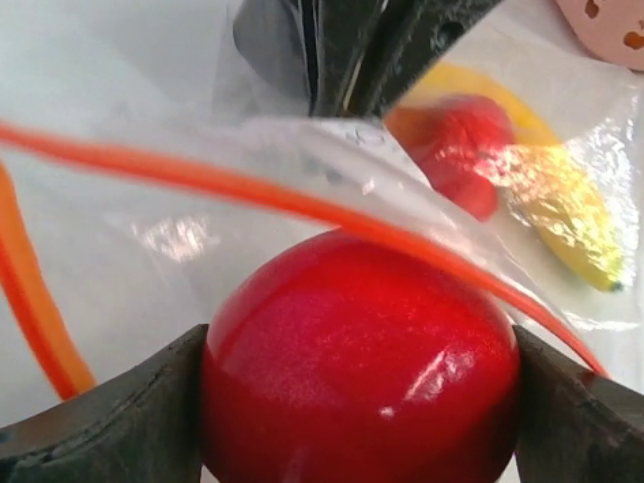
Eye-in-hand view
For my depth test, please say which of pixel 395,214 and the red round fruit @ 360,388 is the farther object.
Pixel 395,214.

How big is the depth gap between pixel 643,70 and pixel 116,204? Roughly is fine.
~134 millimetres.

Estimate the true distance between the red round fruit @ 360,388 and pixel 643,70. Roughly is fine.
~369 millimetres.

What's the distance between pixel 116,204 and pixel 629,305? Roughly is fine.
~239 millimetres.

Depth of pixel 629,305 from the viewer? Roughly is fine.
~245 millimetres.

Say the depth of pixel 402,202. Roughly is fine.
~128 millimetres.

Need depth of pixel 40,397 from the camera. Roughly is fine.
~175 millimetres.

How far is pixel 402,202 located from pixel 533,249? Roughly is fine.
~150 millimetres.

